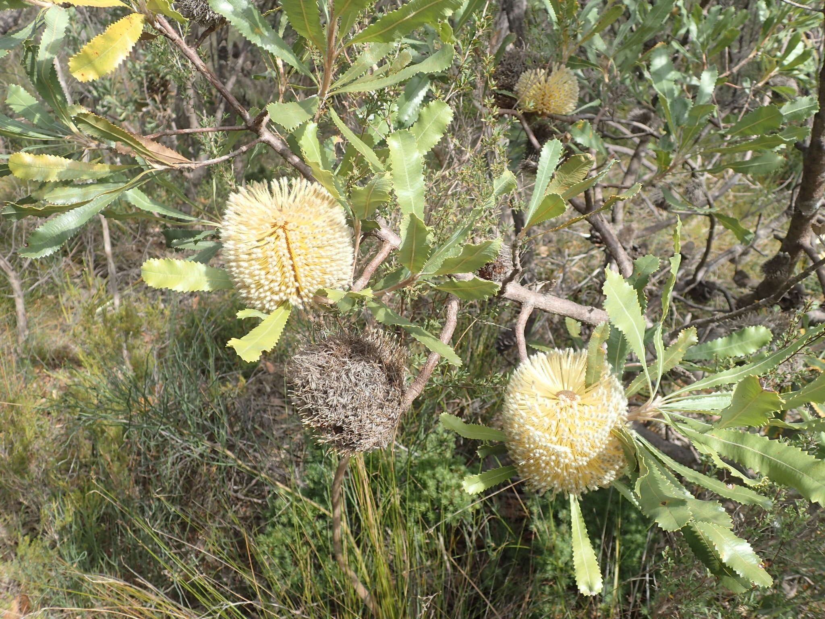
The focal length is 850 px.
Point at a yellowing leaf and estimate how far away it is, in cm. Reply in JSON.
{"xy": [58, 167], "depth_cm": 62.4}
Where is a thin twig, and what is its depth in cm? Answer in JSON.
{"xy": [234, 102], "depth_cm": 63.0}
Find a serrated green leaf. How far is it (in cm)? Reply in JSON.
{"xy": [401, 75], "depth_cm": 66.8}
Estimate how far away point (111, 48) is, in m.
0.574
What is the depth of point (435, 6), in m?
0.591
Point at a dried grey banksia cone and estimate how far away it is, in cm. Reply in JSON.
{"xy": [351, 389], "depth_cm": 65.4}
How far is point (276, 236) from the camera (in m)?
0.622
